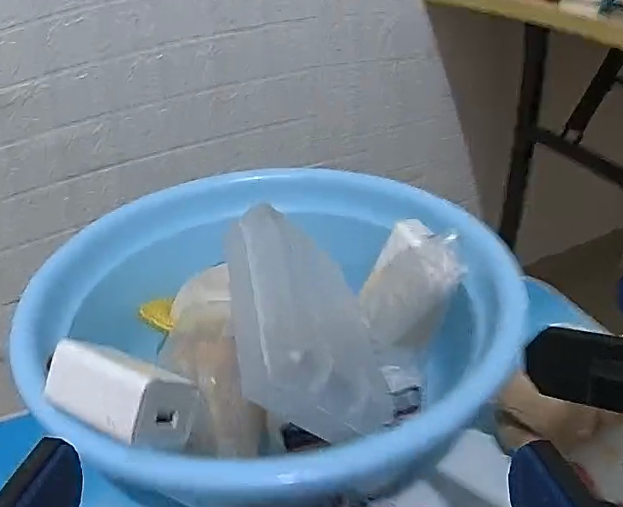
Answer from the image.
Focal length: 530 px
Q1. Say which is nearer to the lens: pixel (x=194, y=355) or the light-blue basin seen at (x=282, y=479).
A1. the light-blue basin seen at (x=282, y=479)

